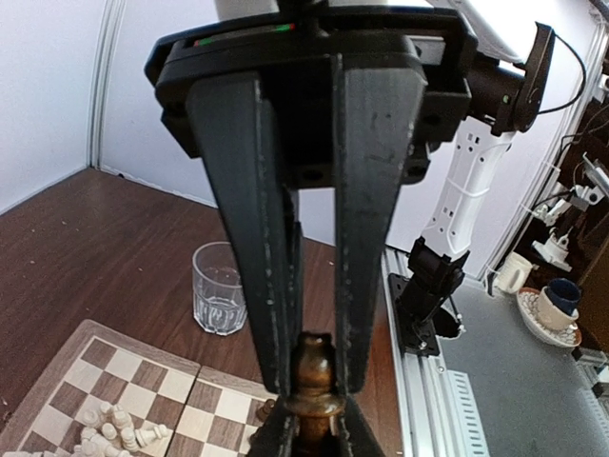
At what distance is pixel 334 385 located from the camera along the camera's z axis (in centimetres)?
7.0

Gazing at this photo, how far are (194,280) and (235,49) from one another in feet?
1.003

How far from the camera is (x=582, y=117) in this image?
0.496 m

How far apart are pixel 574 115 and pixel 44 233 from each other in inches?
40.88

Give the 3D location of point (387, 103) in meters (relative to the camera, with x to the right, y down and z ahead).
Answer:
(0.016, -0.030, 0.066)

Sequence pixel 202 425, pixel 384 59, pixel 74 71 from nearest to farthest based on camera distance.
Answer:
pixel 384 59 < pixel 202 425 < pixel 74 71

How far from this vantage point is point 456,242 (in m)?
0.401

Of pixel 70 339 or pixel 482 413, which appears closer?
pixel 70 339

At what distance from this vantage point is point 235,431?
0.816 ft

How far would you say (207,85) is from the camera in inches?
2.75

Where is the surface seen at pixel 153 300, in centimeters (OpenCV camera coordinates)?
(-20.9, 8.2, 38.0)

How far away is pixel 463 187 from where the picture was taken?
361 millimetres

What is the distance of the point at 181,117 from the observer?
87mm

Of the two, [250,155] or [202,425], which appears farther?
[202,425]

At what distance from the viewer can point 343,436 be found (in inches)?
2.69

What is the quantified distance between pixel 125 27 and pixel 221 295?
65.2 cm

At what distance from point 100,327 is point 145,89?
540mm
